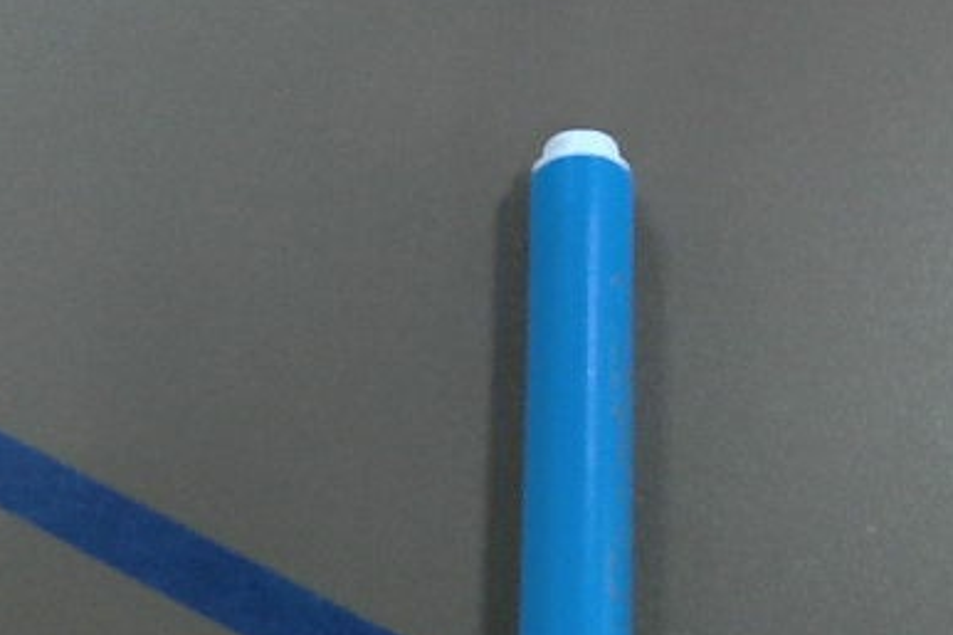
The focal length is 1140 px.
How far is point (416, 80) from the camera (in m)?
0.192
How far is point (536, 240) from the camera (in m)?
0.168
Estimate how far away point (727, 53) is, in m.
0.190
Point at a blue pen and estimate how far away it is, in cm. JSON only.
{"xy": [576, 626], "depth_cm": 14.7}
